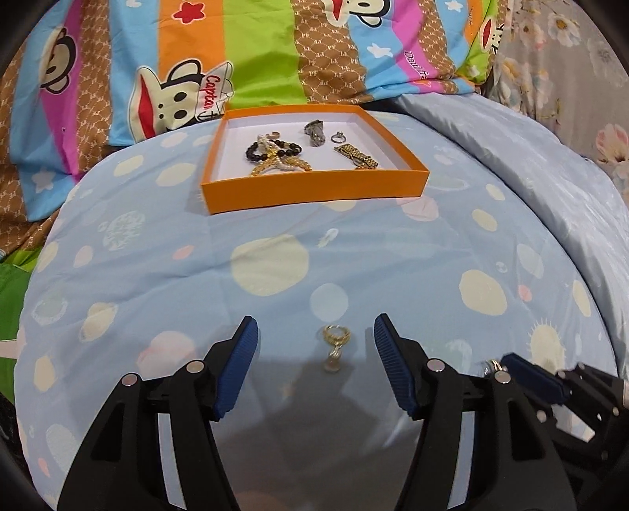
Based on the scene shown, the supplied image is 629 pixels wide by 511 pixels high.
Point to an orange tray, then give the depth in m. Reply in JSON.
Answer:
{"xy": [315, 188], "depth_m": 0.198}

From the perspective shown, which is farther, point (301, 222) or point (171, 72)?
point (171, 72)

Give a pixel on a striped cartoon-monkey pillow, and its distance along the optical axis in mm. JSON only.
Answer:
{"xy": [274, 58], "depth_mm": 352}

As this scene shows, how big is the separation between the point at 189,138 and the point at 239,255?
25.4cm

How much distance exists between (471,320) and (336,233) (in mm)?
123

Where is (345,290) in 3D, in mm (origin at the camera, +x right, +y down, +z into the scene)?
(20, 23, 155)

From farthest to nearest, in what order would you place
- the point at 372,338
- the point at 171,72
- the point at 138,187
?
the point at 171,72
the point at 138,187
the point at 372,338

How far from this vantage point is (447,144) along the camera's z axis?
13.36 inches

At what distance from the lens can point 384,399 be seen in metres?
0.11

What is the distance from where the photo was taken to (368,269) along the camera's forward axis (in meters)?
0.17

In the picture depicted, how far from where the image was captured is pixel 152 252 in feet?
0.54

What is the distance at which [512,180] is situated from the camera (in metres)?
0.26

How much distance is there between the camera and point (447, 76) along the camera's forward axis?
485 mm

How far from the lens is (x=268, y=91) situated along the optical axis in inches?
14.86

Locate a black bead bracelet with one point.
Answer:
(256, 156)

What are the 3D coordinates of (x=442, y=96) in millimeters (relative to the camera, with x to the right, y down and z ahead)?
(320, -395, 442)

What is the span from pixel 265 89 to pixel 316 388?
47.4cm

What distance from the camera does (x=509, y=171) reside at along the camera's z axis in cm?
26.3

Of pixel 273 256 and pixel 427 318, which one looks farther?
pixel 273 256

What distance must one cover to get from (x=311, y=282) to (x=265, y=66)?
44.2 centimetres
